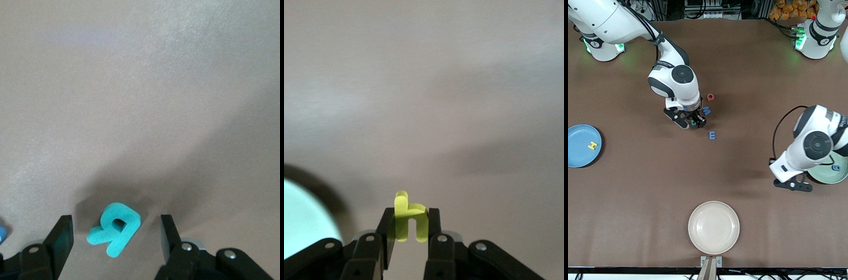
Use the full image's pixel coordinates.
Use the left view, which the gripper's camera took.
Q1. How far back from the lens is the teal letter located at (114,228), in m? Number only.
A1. 0.151

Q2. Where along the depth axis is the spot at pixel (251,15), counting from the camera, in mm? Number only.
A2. 146

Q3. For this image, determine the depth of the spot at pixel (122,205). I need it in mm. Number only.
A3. 154

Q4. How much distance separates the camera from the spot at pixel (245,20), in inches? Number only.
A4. 5.8

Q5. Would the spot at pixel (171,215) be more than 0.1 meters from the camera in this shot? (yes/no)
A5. yes

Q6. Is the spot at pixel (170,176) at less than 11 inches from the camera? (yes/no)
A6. yes

